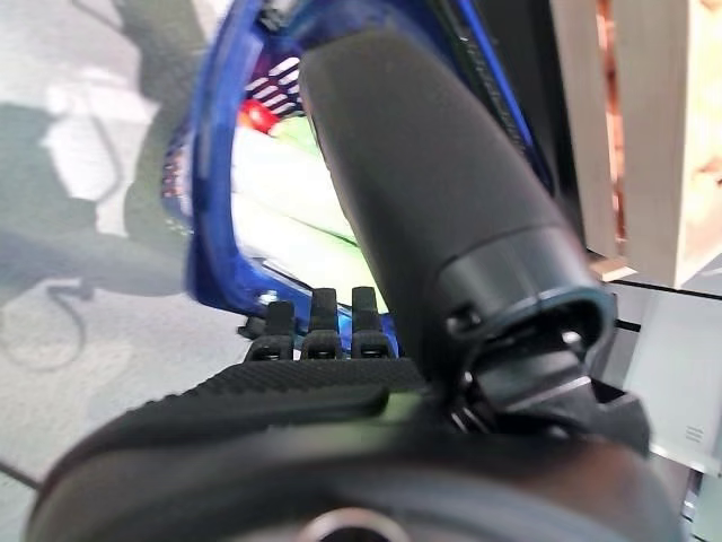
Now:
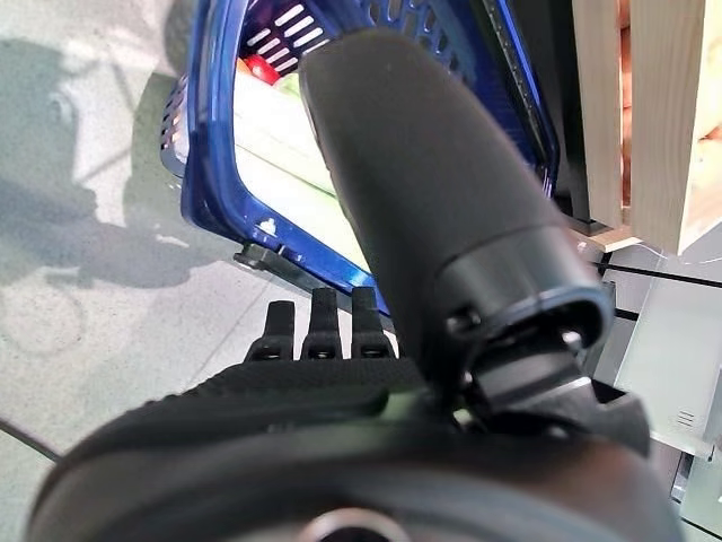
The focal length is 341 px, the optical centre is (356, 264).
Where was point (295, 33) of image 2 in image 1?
[290, 81]
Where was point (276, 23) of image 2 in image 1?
[274, 71]
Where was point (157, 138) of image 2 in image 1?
[158, 183]
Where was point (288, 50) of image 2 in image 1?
[284, 95]
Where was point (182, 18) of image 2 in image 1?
[181, 67]
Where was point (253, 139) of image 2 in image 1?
[251, 187]
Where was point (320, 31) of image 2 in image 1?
hidden
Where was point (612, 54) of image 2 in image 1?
[600, 98]
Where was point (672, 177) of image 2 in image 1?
[666, 215]
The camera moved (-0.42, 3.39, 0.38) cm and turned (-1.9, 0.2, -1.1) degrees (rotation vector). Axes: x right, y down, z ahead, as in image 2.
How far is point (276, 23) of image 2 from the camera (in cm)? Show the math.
Same point in image 1: (274, 71)
Lens distortion: small
With the camera's turn undone = (274, 71) rotated by (1.9, -0.2, 1.1) degrees = (275, 54)
Shift in y = 54 − 23 = 31 px
Pixels from centre = 54 − 264 = -210 px
Depth = (focal length × move down − pixels from centre × move ahead) / shift = (341 × 3.39 − (-210) × 0.38) / 31 = (1155.99 − (-79.8)) / 31 = 1235.79 / 31 = 39.9 cm
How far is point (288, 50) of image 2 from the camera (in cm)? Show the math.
Same point in image 1: (284, 95)
Lens distortion: small
With the camera's turn undone = (284, 95) rotated by (1.9, -0.2, 1.1) degrees = (285, 79)
Shift in y = 79 − 50 = 29 px
Pixels from centre = 79 − 264 = -185 px
Depth = (focal length × move down − pixels from centre × move ahead) / shift = (341 × 3.39 − (-185) × 0.38) / 29 = (1155.99 − (-70.3)) / 29 = 1226.29 / 29 = 42.3 cm
